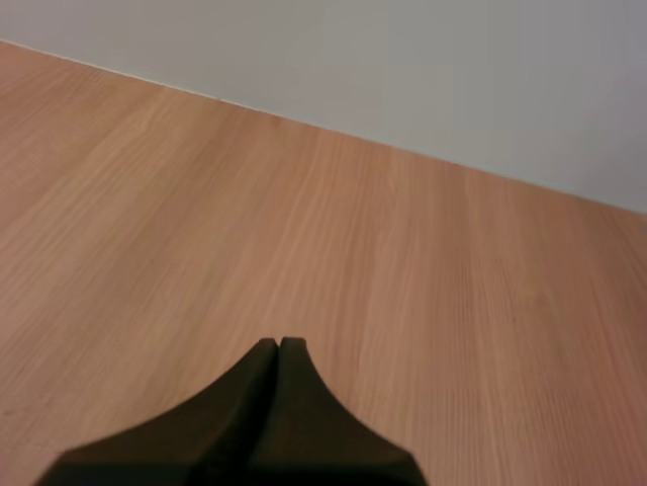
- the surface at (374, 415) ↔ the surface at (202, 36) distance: 0.385 m.
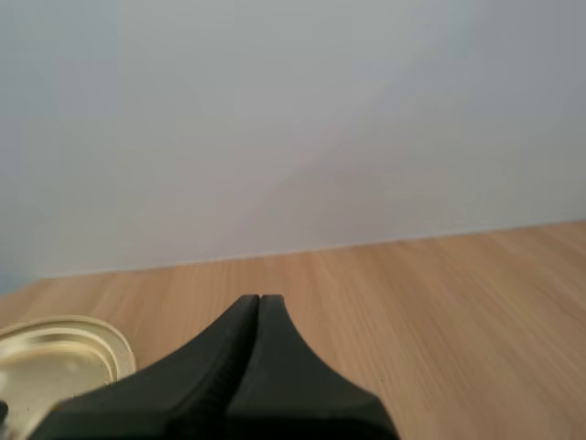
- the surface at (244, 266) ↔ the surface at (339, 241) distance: 0.142 m.
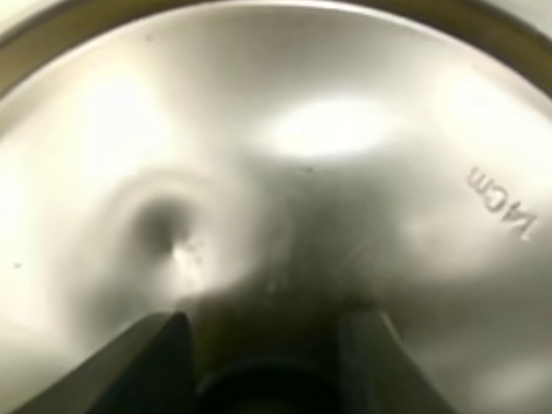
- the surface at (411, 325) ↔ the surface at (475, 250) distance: 0.017 m.
